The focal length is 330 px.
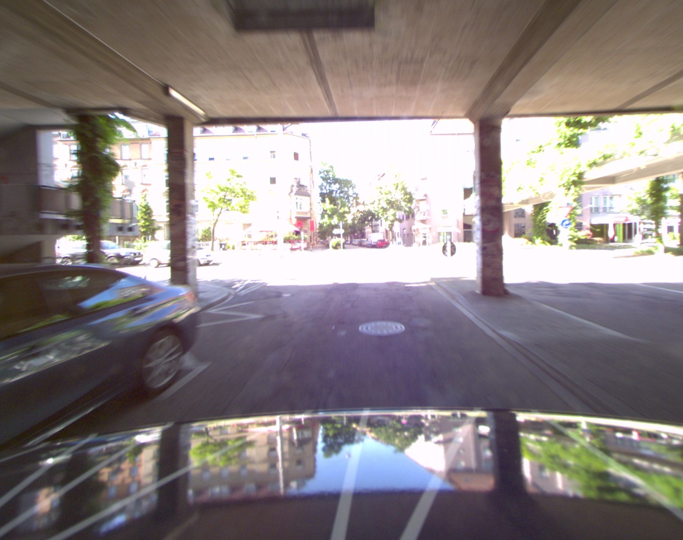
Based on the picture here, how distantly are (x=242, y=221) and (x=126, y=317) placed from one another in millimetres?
44407

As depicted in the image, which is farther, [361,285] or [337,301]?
[361,285]

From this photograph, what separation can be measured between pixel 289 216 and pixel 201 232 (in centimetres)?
1252

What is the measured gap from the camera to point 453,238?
42.9 metres

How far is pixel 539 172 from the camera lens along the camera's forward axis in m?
19.4

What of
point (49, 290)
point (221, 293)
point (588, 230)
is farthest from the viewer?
point (588, 230)

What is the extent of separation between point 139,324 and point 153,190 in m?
50.7

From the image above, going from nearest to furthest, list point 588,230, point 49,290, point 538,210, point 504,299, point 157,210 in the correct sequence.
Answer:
point 49,290 → point 504,299 → point 538,210 → point 588,230 → point 157,210

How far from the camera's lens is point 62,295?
305 cm

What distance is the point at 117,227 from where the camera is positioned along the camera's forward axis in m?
11.4

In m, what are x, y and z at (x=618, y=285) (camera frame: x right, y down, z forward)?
(9.10, 0.51, 10.04)

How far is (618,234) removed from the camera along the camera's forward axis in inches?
1588

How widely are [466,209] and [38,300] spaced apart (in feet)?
148

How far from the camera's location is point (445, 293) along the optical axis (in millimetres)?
8938

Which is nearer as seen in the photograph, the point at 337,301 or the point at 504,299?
the point at 504,299

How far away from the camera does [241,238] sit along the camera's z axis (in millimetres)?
40205

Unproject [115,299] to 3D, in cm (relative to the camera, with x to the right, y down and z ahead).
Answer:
(-220, 27, 345)

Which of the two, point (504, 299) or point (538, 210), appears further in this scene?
point (538, 210)

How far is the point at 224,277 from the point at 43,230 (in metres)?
6.93

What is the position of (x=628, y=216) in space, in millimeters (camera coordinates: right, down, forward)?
(35408, -6548, 36973)

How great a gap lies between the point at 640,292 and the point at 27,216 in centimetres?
1671

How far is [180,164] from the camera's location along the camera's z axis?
26.7 feet

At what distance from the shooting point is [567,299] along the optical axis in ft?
27.0
